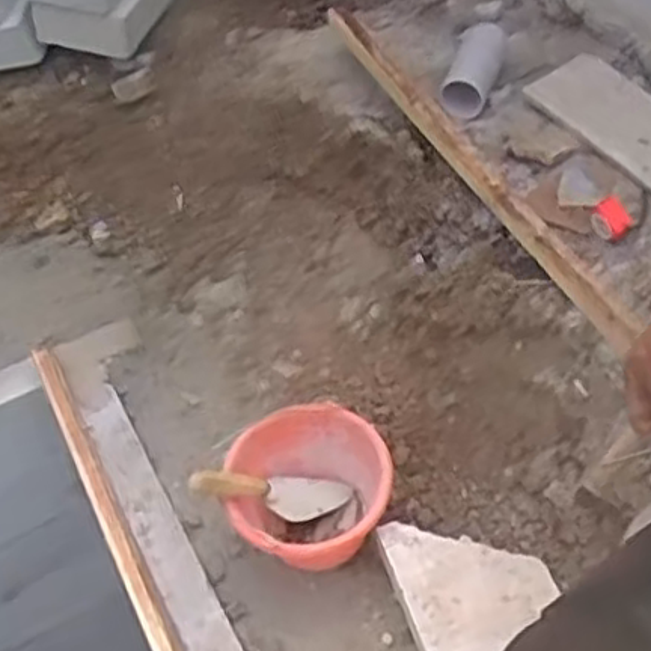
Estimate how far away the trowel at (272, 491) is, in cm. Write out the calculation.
Endpoints: (188, 484), (354, 496)
Real span ≈ 24.6 cm
Span in the image = sqrt((354 - 188)^2 + (496 - 484)^2) = 166 px
Focal length ≈ 930 px
Depth = focal length * real span / span in the image = 930 * 24.6 / 166 = 137.8 cm
